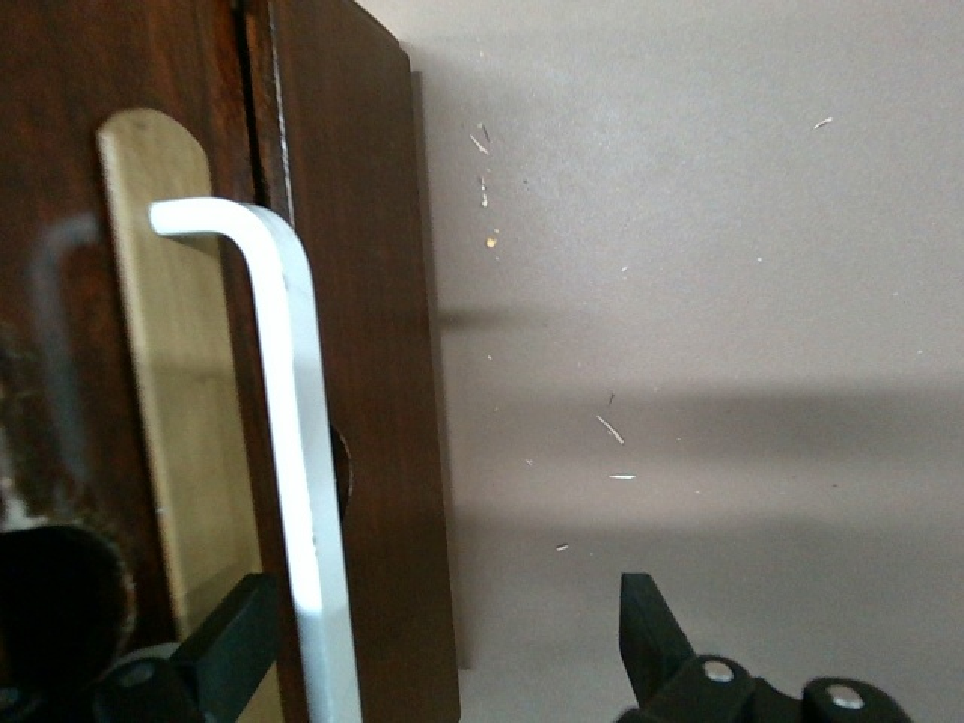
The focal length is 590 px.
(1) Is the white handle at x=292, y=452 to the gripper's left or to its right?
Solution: Left, no doubt.
